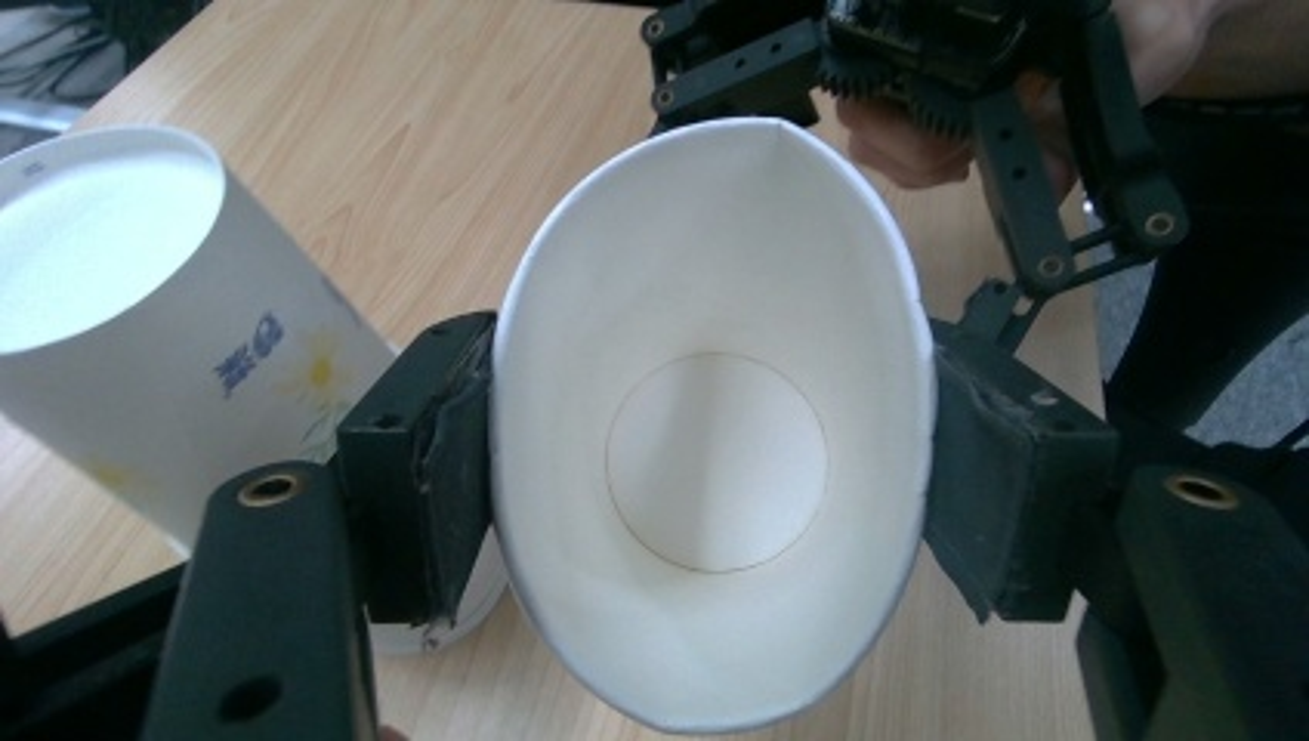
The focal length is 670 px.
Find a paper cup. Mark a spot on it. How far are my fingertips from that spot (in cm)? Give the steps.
Where the fingertips would meet: at (714, 382), depth ≈ 11.2 cm
Paper cup: at (714, 393), depth ≈ 14.3 cm
Ahead = object depth − fingertip depth = 14.3 − 11.2 = 3.1 cm
Right of the fingertips ≈ 0.3 cm
Down from the fingertips ≈ 0.3 cm
Straight-line distance = √(ahead² + right² + down²) = √(3.1² + 0.3² + 0.3²) = 3.1 cm
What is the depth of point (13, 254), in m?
0.11
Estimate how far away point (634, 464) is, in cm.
14.2
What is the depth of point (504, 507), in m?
0.10
